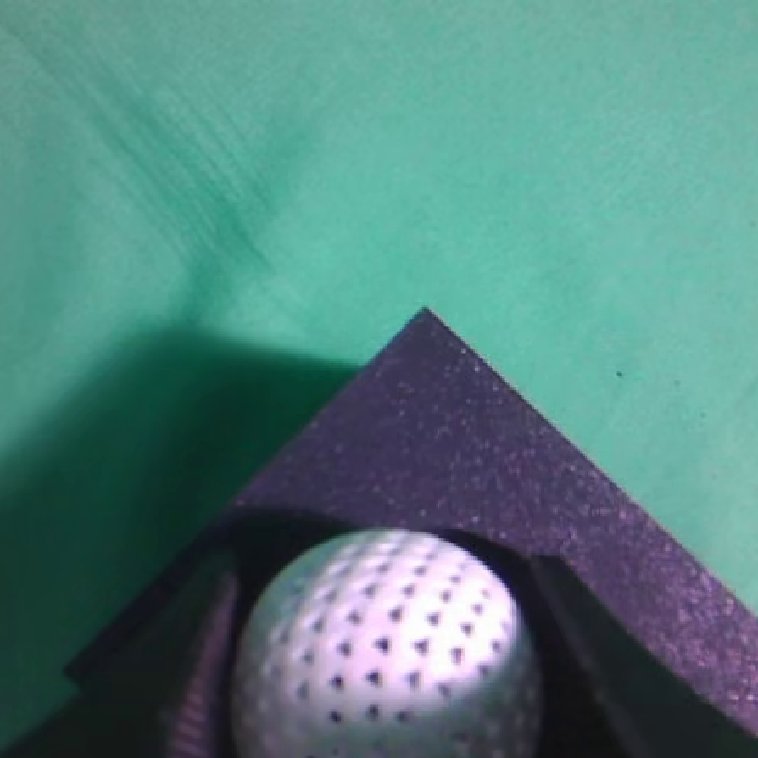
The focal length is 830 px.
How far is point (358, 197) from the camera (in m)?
0.231
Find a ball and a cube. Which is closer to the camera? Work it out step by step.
Ball: at (387, 684), depth ≈ 9.1 cm
Cube: at (519, 492), depth ≈ 12.8 cm
Comparison: 9.1 < 12.8
Closer: ball
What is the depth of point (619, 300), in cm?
22.7
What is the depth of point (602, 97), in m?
0.237
